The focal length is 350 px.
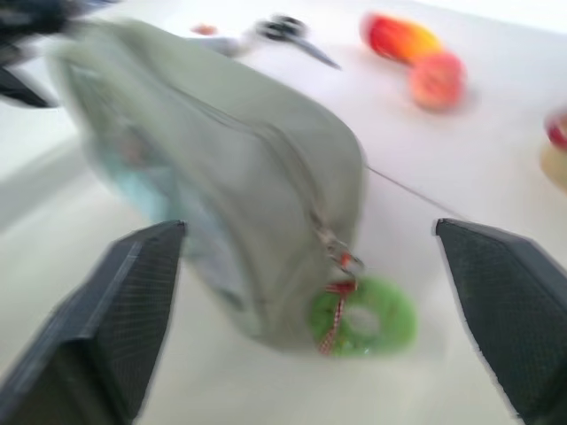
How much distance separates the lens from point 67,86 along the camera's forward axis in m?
0.272

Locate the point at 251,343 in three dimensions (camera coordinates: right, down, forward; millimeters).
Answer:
(-19, 90, 239)

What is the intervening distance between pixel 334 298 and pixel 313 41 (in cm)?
45.9

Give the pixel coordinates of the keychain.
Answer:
(363, 318)

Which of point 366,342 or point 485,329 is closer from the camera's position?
point 485,329

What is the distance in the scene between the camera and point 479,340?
8.2 centimetres

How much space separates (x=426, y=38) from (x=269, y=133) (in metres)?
0.390

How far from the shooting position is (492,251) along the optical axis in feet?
0.252

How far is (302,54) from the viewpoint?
1.764 ft

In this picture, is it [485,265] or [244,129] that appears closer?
[485,265]

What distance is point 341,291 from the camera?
245 millimetres

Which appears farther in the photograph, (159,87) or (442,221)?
(159,87)

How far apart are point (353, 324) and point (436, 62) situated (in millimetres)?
304

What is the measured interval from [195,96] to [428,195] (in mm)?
230

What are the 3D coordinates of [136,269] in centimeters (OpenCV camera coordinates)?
(-2.8, 1.1, 6.9)

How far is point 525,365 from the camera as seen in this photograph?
6.6 centimetres

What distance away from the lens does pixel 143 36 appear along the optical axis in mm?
251

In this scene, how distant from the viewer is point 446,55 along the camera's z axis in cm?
38.8
